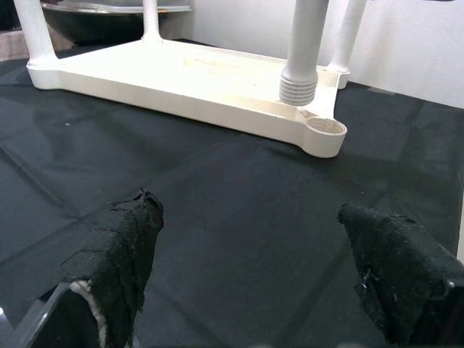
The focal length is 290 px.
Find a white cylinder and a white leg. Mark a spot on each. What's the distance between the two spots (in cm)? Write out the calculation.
White cylinder: at (299, 79), depth ~ 35.6 cm
White leg: at (42, 54), depth ~ 46.5 cm
Offset in the image plane ~ 39.6 cm
Depth offset = 46.5 - 35.6 = 10.9 cm
Straight-line distance = sqrt(offset in the image plane**2 + depth offset**2) = sqrt(39.6**2 + 10.9**2) = 41.1 cm
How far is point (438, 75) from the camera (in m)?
0.616
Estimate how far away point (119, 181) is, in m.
0.292
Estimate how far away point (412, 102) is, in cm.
59.1
